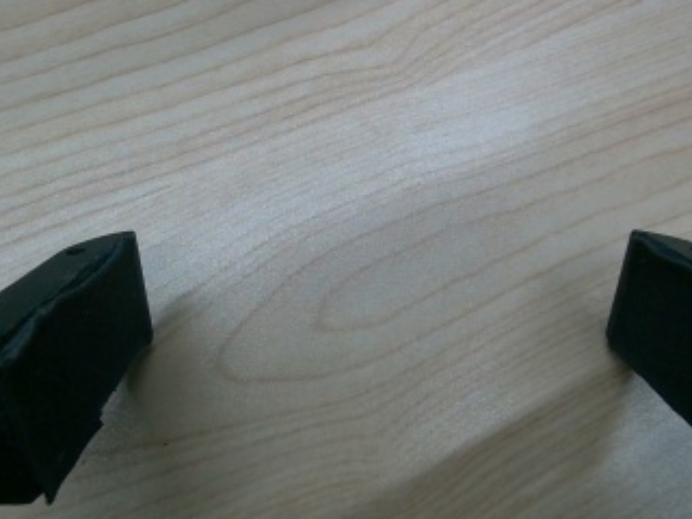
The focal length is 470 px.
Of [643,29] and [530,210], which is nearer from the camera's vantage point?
[530,210]

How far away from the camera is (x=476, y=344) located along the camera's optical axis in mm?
99

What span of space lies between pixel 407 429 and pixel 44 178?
101mm

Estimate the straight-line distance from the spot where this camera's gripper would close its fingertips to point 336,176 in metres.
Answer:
0.03

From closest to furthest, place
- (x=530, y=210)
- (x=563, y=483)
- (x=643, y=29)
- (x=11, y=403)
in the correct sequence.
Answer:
1. (x=11, y=403)
2. (x=563, y=483)
3. (x=530, y=210)
4. (x=643, y=29)

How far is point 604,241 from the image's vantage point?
0.358 ft

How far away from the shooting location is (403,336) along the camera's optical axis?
99mm

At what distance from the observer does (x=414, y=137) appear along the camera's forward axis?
0.391 ft

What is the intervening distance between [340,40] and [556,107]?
6.2cm

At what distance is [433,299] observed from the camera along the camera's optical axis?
0.337ft

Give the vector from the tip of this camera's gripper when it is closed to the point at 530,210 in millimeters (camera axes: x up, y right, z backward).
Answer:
(14, 34, 0)

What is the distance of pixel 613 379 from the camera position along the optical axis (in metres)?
0.10

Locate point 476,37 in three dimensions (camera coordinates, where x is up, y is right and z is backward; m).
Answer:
(0.063, 0.037, -0.133)

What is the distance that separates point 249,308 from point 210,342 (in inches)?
0.42

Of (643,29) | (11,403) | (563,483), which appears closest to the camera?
(11,403)

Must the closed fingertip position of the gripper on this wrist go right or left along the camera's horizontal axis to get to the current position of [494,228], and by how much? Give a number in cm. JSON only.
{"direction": "right", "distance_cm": 2.5}

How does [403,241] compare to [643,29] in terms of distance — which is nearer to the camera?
[403,241]

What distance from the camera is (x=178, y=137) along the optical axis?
0.12 metres

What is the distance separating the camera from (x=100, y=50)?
12.8cm

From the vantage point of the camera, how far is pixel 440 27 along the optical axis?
135 millimetres

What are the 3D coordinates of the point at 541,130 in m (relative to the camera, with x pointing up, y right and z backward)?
(0.033, 0.051, -0.121)

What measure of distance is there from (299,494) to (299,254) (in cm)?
4.9

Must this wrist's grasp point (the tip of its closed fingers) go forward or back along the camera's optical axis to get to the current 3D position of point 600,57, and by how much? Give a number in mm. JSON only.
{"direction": "forward", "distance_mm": 20}

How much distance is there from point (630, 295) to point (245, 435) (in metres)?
0.07

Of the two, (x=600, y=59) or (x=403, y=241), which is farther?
(x=600, y=59)

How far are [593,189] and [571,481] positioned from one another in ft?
0.22

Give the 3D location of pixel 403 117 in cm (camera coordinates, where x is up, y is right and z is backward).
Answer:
(3.7, 1.5, -12.1)
